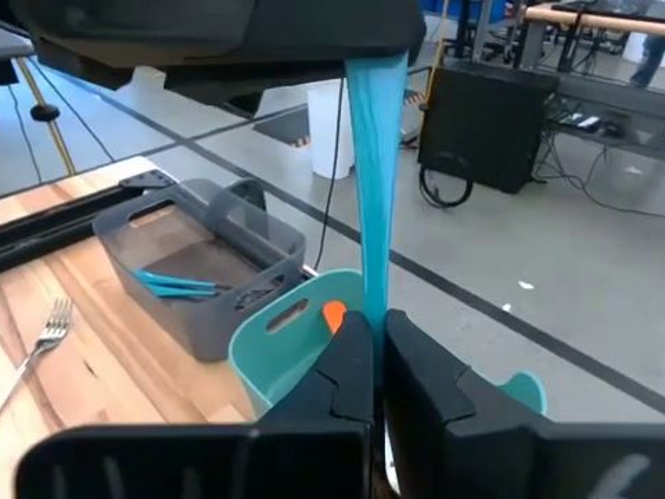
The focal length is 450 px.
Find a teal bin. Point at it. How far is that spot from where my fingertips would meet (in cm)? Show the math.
Where the fingertips would meet: pixel (381, 327), depth ~ 10.9 cm
Teal bin: pixel (280, 340), depth ~ 38.3 cm
Forward = object depth - fingertip depth = 38.3 - 10.9 = 27.4 cm
Right of the fingertips ~ -5.9 cm
Down from the fingertips ~ 5.8 cm
Distance = sqrt(forward**2 + right**2 + down**2) = sqrt(27.4**2 + (-5.9)**2 + 5.8**2) = 28.6 cm
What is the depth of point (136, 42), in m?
0.10
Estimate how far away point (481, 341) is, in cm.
155.3
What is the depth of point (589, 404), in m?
1.36
